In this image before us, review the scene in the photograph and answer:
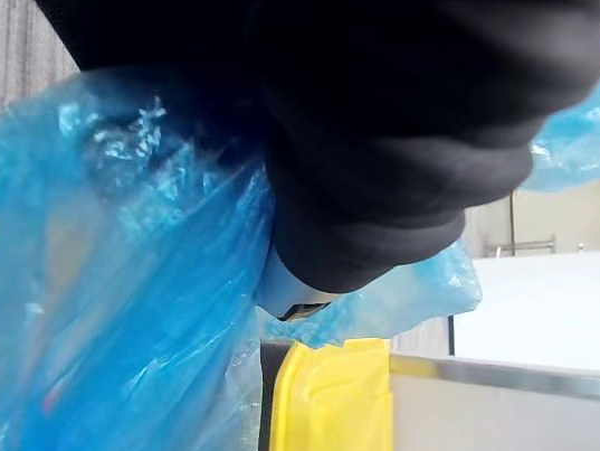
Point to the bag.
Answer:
[87, 331]

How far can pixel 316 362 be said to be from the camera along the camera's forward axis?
46.1cm

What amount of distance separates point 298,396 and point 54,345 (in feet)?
1.255

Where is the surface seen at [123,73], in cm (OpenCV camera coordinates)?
(-4.6, -3.9, 8.9)

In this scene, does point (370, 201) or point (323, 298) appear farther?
point (323, 298)

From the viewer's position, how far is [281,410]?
1.332ft

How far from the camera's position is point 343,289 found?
83 millimetres

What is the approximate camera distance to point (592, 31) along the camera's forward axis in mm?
48

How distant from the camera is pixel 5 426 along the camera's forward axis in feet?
0.320

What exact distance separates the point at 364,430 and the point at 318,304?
0.571 meters

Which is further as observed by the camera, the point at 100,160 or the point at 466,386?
the point at 466,386

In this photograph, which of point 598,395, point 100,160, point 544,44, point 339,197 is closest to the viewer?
point 544,44

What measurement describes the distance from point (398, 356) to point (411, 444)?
166 millimetres

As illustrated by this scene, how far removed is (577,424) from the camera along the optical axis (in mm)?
513

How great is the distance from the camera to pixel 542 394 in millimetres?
543

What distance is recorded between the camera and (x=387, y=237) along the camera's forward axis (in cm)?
7.3

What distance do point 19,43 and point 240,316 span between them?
2.396ft

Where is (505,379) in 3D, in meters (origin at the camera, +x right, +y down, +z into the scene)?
(0.350, 0.264, 0.575)
